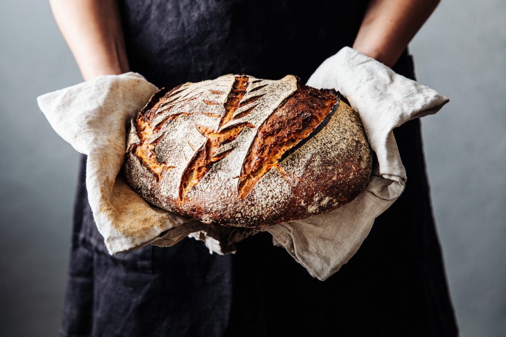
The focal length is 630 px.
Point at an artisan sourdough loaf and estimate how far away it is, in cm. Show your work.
Pixel: (248, 151)
Edge pixels: (126, 149), (371, 153)
Size in pixels = sqrt((371 - 126)**2 + (153 - 149)**2) = 245 px
Actual size ~ 28.5 cm
Depth = focal length * actual size / size in pixels = 630 * 28.5 / 245 = 73.3 cm
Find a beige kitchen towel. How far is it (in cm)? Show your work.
Pixel: (302, 238)
Edge pixels: (89, 166), (398, 159)
Size in pixels = sqrt((398 - 89)**2 + (166 - 159)**2) = 309 px
Actual size ~ 38.4 cm
Depth = focal length * actual size / size in pixels = 630 * 38.4 / 309 = 78.3 cm
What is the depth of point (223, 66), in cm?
97.3
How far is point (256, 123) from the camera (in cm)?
72.6
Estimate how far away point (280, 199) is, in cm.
70.6
